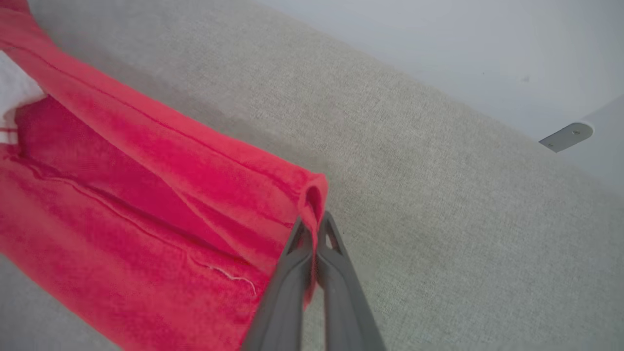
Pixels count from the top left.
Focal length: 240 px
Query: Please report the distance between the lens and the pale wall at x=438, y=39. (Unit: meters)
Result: It's roughly 0.354 m from the lens.
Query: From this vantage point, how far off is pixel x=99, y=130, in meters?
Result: Somewhere near 0.197 m.
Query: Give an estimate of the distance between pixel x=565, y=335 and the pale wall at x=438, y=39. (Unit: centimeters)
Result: Just about 37.9 cm.
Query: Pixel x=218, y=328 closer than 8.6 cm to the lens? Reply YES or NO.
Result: NO
